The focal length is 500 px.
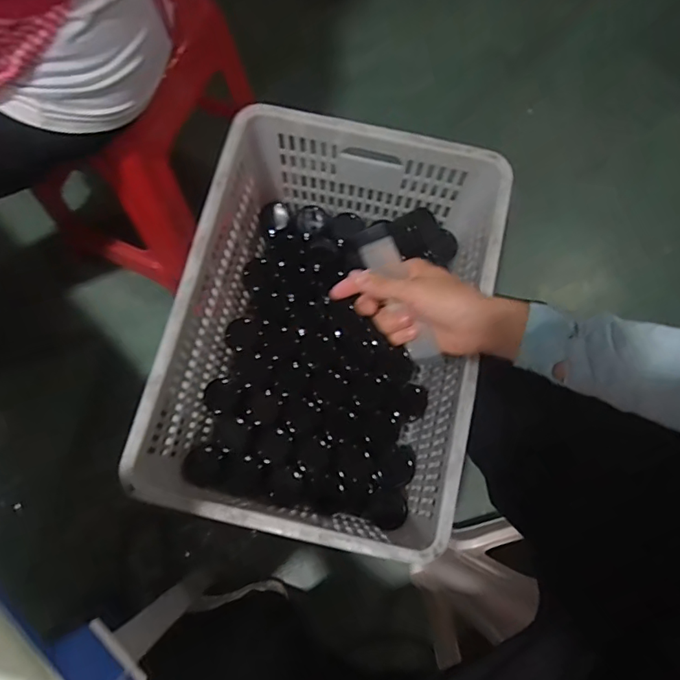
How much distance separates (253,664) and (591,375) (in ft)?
1.769

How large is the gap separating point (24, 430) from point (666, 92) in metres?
1.607

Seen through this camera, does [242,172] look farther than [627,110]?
No

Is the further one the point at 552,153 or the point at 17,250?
the point at 552,153

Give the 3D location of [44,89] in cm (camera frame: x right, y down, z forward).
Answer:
(-29.8, -25.2, 50.3)

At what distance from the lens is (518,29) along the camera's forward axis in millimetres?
1240

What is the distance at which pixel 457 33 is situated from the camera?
123.1 cm

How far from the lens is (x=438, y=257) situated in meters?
0.966

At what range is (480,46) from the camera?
1.231 metres

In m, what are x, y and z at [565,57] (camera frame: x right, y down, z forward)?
(0.585, -0.733, 1.344)

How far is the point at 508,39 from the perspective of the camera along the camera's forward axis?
1228 millimetres

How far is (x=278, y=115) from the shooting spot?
0.746 meters

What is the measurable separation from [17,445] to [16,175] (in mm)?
429

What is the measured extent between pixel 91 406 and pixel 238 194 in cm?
46.9

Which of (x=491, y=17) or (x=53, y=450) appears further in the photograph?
(x=491, y=17)

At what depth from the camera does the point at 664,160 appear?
1305mm

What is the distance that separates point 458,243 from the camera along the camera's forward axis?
0.950m

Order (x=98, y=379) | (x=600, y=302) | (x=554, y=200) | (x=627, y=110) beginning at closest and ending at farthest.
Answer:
(x=98, y=379) → (x=600, y=302) → (x=554, y=200) → (x=627, y=110)

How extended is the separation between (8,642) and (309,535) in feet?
1.088

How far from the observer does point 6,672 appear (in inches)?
13.21

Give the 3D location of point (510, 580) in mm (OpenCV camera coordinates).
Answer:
(216, 307, 629)

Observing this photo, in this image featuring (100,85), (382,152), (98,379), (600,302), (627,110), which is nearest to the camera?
(100,85)

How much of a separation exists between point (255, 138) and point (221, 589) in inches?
30.95
